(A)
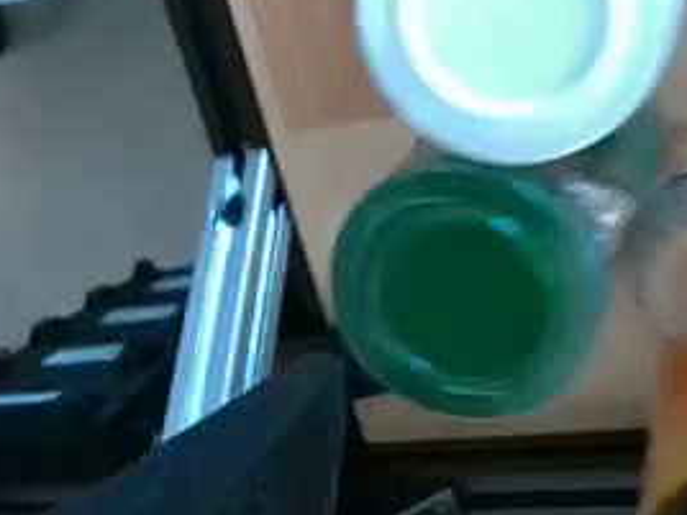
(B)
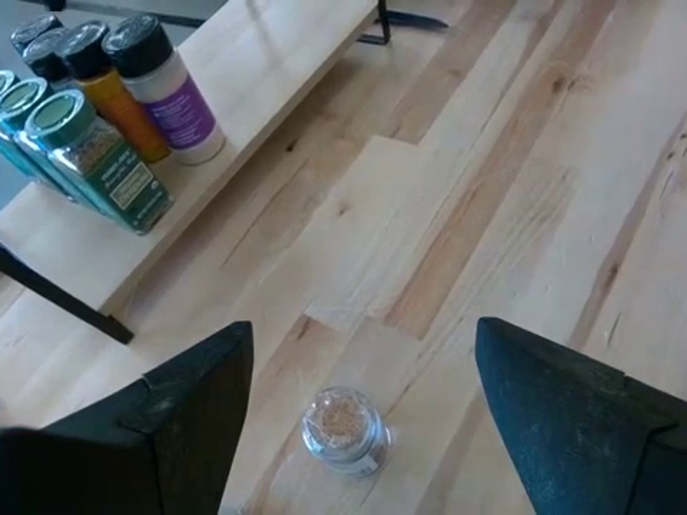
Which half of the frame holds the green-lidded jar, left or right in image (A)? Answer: Right
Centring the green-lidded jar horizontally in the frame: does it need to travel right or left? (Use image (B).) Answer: Right
